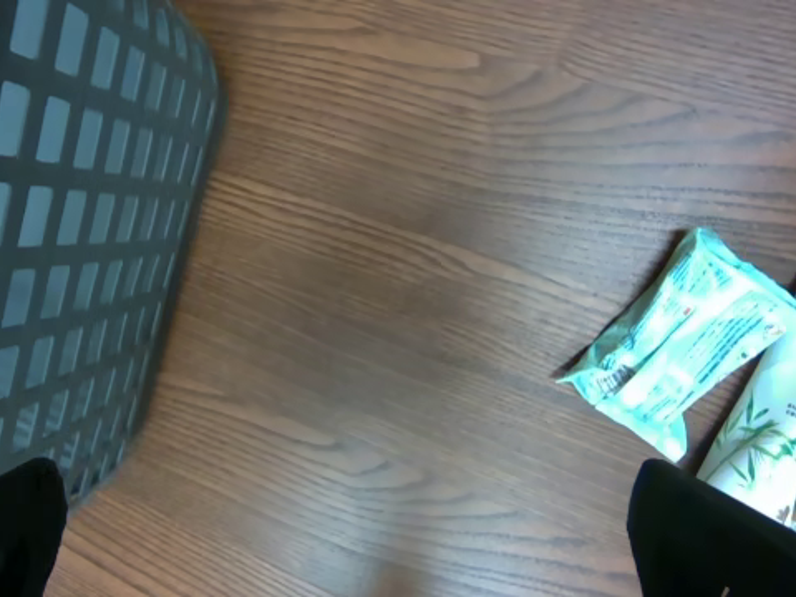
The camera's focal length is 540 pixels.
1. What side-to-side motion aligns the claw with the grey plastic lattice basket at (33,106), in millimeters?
113 millimeters to the left or so.
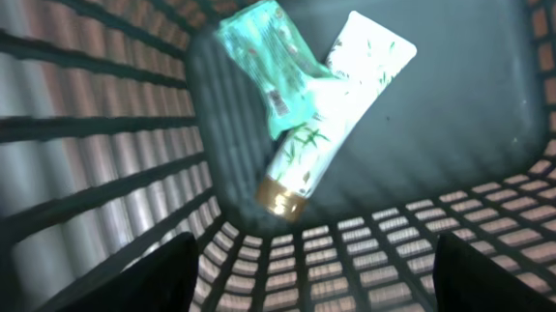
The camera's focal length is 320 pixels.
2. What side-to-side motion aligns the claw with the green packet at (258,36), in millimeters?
49 millimeters to the left or so.
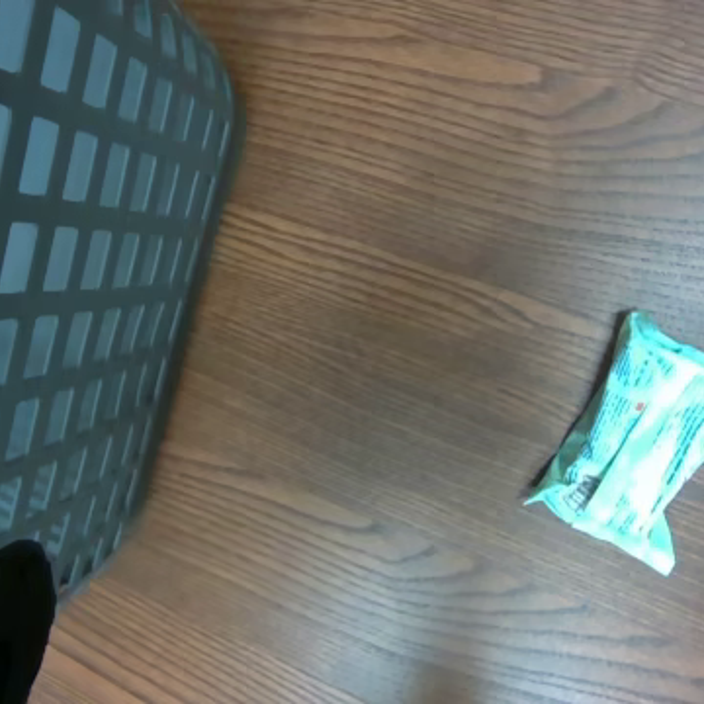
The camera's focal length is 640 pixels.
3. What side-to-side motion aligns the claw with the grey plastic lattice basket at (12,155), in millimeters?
117 millimeters to the left or so.
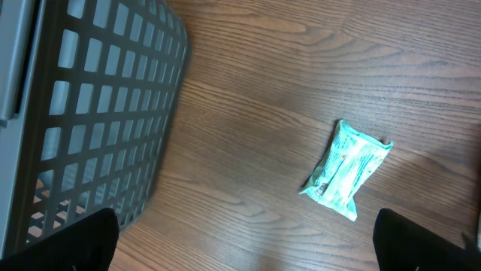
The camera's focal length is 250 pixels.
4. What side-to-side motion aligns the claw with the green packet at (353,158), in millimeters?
157 millimeters to the right or so.
